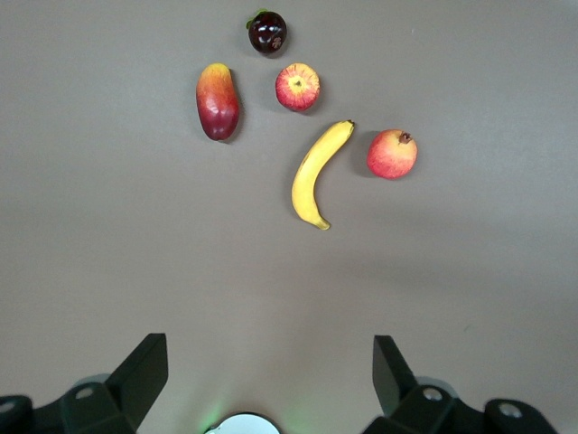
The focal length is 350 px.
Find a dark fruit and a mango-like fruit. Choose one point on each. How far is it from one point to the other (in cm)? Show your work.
Dark fruit: at (266, 32), depth ≈ 53.5 cm
Mango-like fruit: at (218, 100), depth ≈ 55.4 cm
Offset across the image ≈ 12.7 cm
Depth offset = 55.4 − 53.5 = 1.9 cm
Straight-line distance = √(offset across the image² + depth offset²) = √(12.7² + 1.9²) = 12.8 cm
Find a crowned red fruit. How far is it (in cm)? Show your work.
Pixel: (393, 154)
Edges: (386, 179), (399, 129)
Size in pixels = √((399 − 386)² + (179 − 129)²) = 52 px
True size ≈ 7.9 cm
Depth = focal length × true size / size in pixels = 350 × 7.9 / 52 = 53.2 cm
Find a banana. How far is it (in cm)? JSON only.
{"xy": [308, 175], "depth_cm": 58.6}
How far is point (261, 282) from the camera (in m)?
0.67
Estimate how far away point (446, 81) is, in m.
0.58
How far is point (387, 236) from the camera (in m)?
0.64
